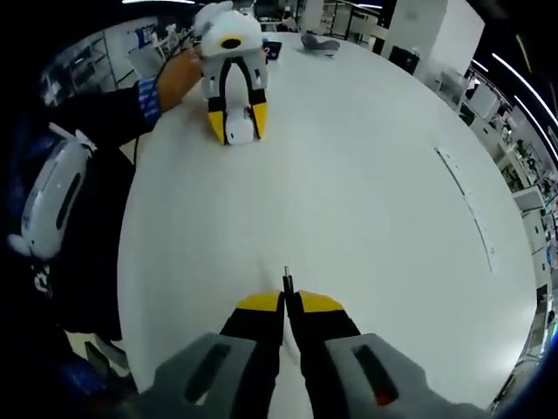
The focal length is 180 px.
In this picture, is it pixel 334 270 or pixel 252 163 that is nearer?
pixel 334 270

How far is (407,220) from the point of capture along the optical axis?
7.93 inches

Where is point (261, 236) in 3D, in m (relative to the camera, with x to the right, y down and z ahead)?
(-0.027, 0.023, 0.178)

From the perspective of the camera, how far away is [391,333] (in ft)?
0.45

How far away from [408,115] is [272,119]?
1.196ft

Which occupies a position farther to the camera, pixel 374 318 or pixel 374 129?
pixel 374 129

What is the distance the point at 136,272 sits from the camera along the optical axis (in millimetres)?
141

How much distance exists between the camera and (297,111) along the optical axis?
11.38 inches

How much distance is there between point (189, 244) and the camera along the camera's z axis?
0.17 m

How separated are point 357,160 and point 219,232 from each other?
0.20 metres

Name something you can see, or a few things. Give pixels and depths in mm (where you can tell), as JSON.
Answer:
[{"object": "thin dark Type-C cable plug", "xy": [286, 281]}, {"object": "long narrow slot strip", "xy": [466, 205]}, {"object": "adapter", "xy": [235, 133], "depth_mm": 219}]

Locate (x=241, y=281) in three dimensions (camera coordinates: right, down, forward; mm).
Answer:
(-43, 63, 155)

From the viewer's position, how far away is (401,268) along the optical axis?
171 mm

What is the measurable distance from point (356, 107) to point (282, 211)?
294 millimetres

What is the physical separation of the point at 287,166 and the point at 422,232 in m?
0.20

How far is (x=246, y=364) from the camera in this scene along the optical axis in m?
0.04

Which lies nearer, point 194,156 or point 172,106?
point 194,156

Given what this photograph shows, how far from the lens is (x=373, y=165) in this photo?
0.24 meters
